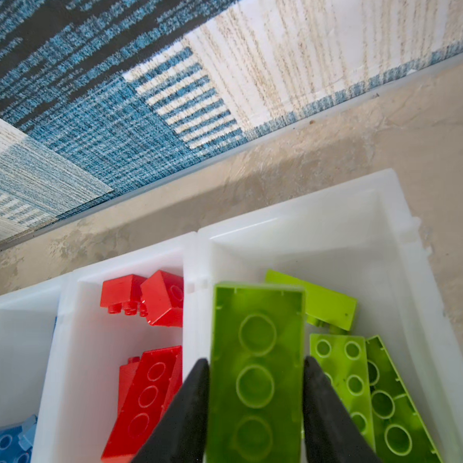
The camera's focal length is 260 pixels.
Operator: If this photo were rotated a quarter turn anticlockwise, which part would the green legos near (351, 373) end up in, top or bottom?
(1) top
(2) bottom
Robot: 1
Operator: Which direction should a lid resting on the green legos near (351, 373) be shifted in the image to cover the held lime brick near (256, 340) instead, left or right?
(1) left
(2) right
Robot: 1
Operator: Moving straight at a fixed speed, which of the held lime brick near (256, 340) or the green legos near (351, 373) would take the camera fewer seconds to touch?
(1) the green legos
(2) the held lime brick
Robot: 2
